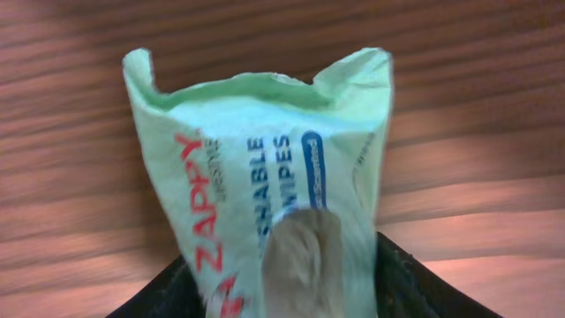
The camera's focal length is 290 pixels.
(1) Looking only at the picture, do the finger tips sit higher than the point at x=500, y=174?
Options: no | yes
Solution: no
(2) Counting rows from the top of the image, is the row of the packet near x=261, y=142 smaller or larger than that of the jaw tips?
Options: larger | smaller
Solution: smaller
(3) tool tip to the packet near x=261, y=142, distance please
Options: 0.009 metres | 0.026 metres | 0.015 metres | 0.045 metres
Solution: 0.045 metres
